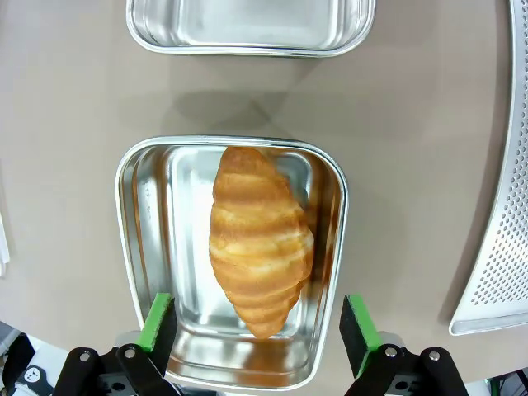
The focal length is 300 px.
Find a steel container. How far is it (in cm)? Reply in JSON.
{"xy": [127, 232], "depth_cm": 16.6}
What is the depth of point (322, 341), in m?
0.179
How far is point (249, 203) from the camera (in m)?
0.174
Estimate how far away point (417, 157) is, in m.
0.191
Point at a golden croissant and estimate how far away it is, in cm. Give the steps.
Position in the image: (259, 238)
Edge pixels: (209, 243), (313, 243)
Size in pixels = 313 − 209 = 104 px
Actual size ≈ 6.6 cm
Depth = focal length × actual size ÷ size in pixels = 300 × 6.6 ÷ 104 = 19.0 cm
